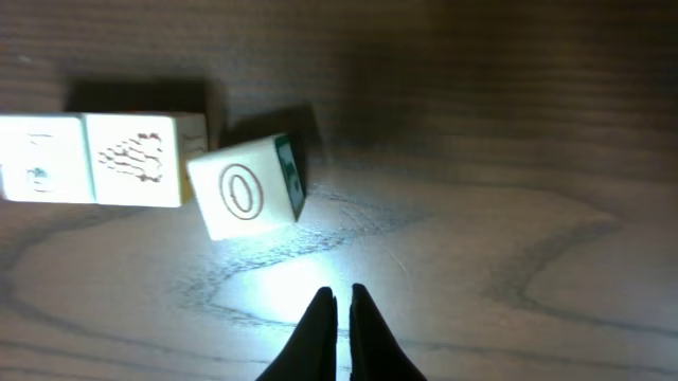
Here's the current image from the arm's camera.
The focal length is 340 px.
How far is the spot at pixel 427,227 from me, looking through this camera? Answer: 0.147 metres.
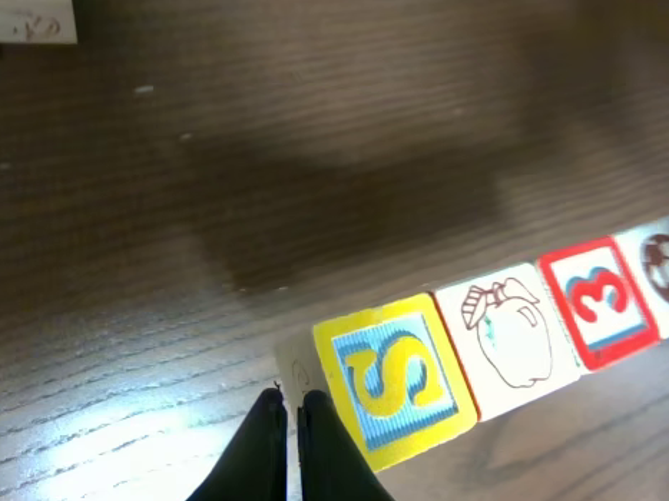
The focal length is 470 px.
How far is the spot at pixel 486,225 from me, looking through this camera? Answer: 0.199 metres.
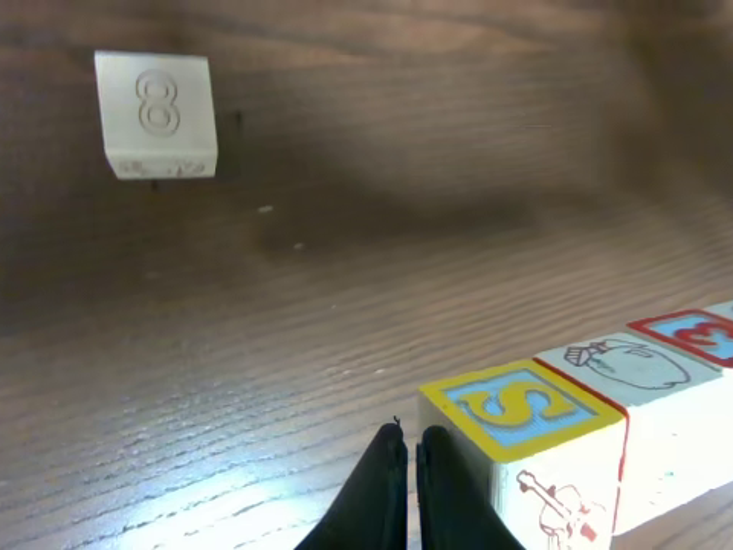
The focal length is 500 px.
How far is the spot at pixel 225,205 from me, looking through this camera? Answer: 0.184 metres.
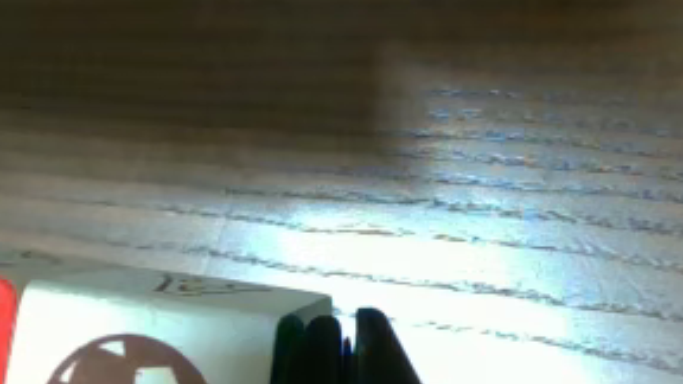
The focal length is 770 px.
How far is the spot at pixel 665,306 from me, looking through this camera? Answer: 0.137 metres.
